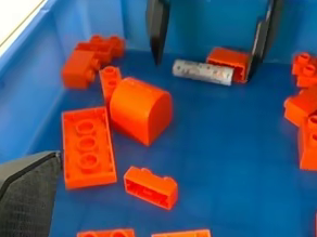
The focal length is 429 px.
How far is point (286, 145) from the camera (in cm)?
27.0
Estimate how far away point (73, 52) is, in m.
0.325
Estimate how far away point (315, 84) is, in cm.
30.7
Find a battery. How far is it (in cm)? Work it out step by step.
Location: (203, 71)
Edges: (173, 66), (232, 77)
Size in pixels = √((232 − 173)² + (77 − 66)²) = 60 px
True size ≈ 4.5 cm
Depth = focal length × true size / size in pixels = 429 × 4.5 / 60 = 32.2 cm
